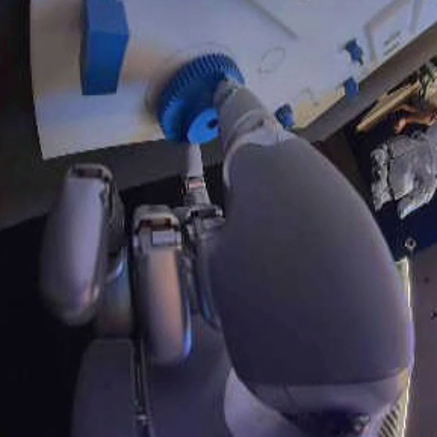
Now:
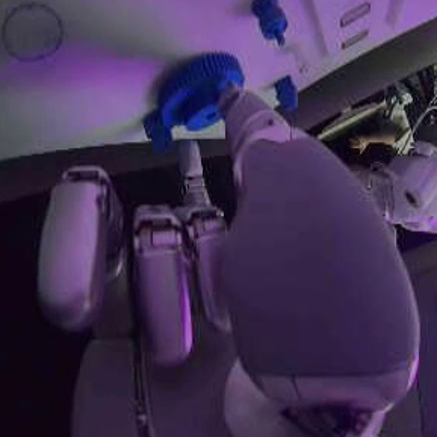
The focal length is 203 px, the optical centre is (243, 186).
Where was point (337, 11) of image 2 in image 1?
[382, 40]
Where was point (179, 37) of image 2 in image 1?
[313, 65]
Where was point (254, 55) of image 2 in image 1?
[338, 69]
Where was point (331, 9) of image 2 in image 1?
[379, 41]
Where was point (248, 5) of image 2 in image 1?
[343, 47]
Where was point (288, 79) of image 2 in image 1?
[351, 80]
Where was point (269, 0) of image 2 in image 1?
[353, 44]
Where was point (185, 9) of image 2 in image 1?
[321, 53]
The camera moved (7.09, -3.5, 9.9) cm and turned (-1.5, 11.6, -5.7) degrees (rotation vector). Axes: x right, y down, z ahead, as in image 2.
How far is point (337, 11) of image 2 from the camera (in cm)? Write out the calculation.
In image 1: (382, 40)
Lens distortion: too large to triangulate
Depth by eye: about 9.9 cm
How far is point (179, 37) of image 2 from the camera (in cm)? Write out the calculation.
In image 1: (313, 65)
Lens distortion: too large to triangulate
Depth by eye: about 8.5 cm
